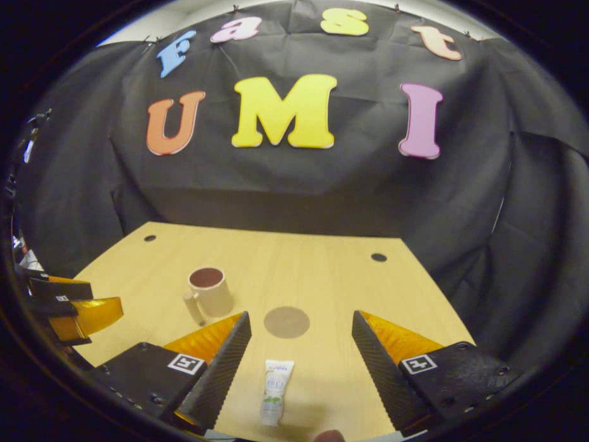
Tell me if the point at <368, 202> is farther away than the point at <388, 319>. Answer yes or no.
Yes
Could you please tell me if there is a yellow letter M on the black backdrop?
Yes, there is.
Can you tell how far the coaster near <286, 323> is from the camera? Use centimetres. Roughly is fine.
35 centimetres
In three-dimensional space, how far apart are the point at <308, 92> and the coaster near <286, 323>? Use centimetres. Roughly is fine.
73 centimetres
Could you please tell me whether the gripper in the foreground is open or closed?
The gripper is open.
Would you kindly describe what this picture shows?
A gripper with black and orange fingers is held over a light wooden table with a mug, a small white tube and a round brownish patch on it, in front of a black curtain decorated with colourful letters.
